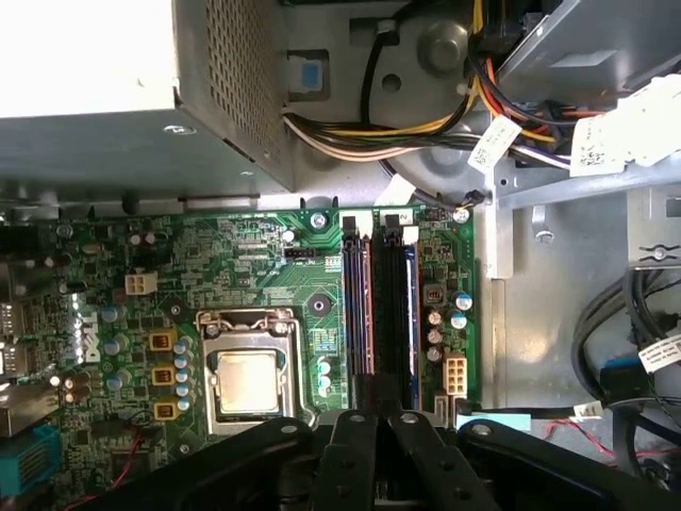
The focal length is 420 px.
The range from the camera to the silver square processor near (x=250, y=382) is 8.5 inches.
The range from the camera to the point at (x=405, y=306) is 7.7 inches.
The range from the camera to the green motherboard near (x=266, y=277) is 8.5 inches.
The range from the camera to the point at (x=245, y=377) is 8.5 inches.
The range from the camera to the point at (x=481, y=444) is 4.0 inches.
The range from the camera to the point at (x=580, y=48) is 5.6 inches.
